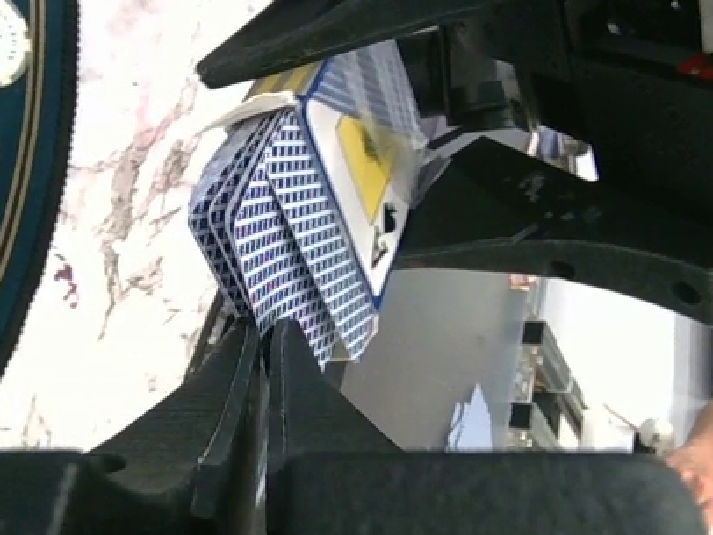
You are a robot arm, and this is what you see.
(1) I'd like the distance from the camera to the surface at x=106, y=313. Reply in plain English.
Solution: About 12.3 in.
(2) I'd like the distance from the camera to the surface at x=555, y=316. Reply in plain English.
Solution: About 41.1 in.
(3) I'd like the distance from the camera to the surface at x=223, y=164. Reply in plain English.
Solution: About 5.4 in.
